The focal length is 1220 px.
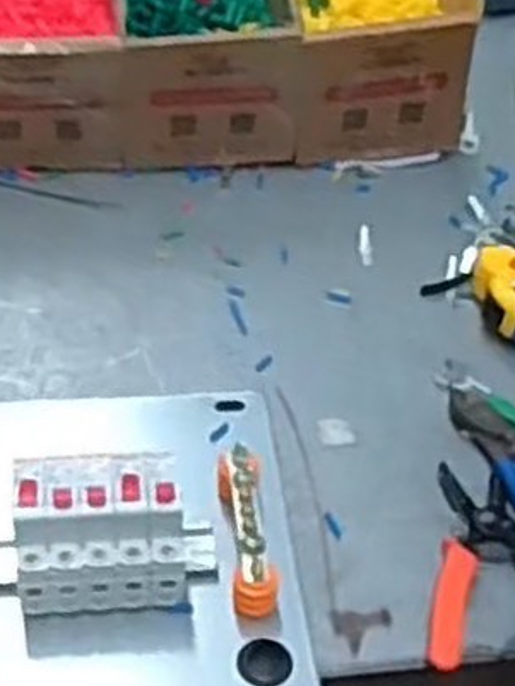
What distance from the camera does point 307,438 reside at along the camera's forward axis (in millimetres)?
795

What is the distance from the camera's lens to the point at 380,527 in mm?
751

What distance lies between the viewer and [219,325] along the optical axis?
2.816 feet

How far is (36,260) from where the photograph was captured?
886mm

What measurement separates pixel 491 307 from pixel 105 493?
34.7 cm

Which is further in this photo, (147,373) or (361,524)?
(147,373)

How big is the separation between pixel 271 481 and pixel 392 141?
0.35m

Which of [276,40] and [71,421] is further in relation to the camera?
[276,40]

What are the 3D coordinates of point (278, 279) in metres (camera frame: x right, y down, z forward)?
(0.014, -0.045, 0.892)

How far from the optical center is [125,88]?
90.0cm

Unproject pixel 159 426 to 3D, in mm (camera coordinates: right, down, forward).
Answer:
(-62, 53, 774)

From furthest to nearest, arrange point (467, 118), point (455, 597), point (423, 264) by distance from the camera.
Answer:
point (467, 118), point (423, 264), point (455, 597)

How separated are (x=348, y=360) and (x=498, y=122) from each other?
29.9 cm

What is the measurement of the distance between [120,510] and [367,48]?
42.8cm

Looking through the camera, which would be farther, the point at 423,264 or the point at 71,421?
the point at 423,264

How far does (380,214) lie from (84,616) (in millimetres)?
426

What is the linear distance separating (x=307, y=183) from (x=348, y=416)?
0.794 ft

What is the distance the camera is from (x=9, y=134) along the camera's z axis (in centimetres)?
91.1

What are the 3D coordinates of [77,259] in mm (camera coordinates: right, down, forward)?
(-130, -60, 890)

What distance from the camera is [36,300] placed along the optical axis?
85.9 cm

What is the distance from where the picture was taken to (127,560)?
64.2cm

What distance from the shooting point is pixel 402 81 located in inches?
37.04

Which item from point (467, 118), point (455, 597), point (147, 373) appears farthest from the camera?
point (467, 118)
